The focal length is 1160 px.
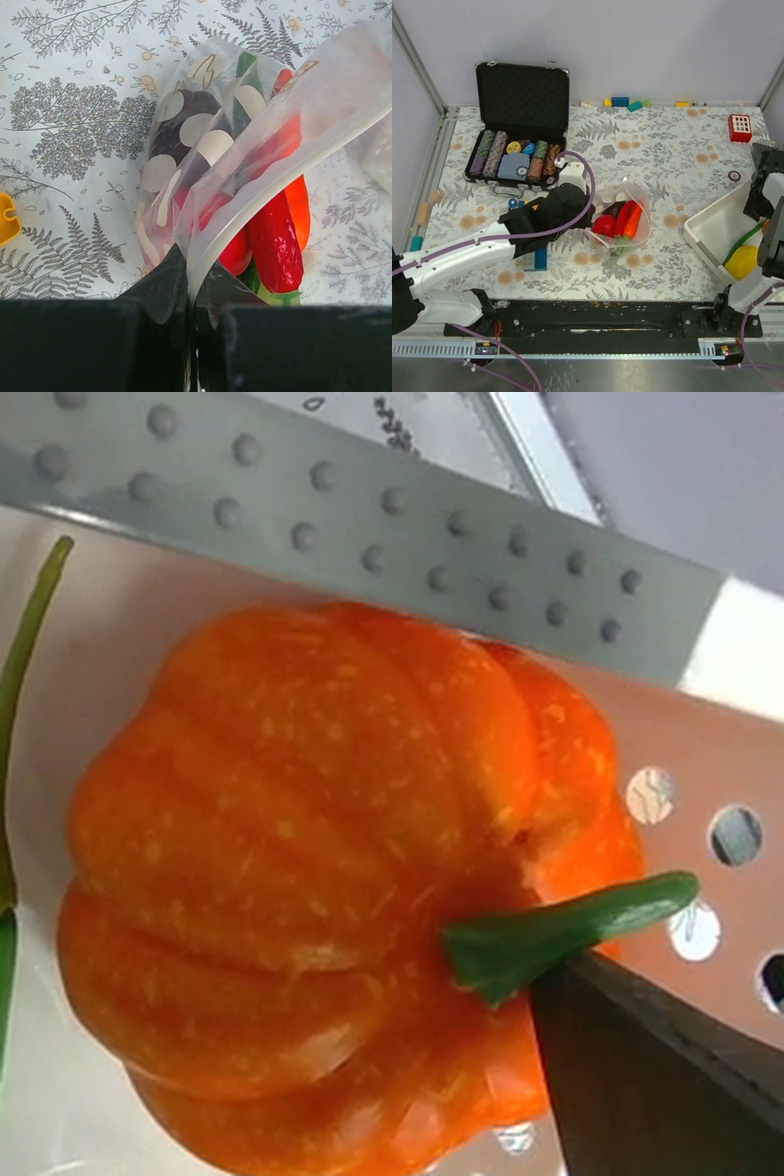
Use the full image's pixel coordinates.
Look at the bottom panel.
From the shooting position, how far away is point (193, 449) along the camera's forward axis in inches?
3.03

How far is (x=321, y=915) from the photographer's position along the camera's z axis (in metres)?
0.124

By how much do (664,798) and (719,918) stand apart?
1.9cm

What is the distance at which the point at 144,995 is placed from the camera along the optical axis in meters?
0.130

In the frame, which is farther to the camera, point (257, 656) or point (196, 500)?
point (257, 656)

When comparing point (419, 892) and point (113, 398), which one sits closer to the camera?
point (113, 398)

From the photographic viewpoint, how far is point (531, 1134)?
0.192 m

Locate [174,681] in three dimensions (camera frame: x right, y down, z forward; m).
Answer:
(-0.027, -0.013, 0.140)

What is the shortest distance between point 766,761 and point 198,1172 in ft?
0.398

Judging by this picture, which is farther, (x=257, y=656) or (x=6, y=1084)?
(x=6, y=1084)

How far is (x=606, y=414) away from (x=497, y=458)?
0.025 metres

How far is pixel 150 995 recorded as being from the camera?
12.9cm

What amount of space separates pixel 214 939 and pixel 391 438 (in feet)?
0.299

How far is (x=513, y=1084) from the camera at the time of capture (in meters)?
0.139

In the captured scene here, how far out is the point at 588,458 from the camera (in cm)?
20.7

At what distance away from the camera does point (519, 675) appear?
0.135 m

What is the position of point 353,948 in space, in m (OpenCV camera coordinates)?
(-0.005, 0.018, 0.126)
